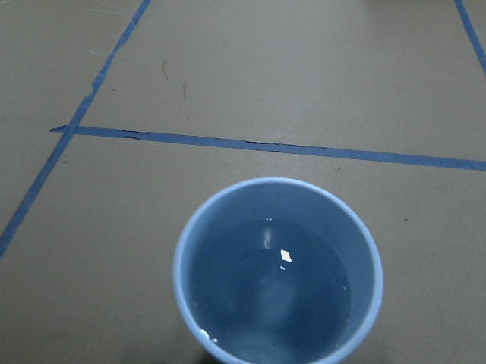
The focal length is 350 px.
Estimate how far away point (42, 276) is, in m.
0.24
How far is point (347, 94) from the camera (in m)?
0.35
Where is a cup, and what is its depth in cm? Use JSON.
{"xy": [279, 274], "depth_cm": 20.5}
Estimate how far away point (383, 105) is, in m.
0.34
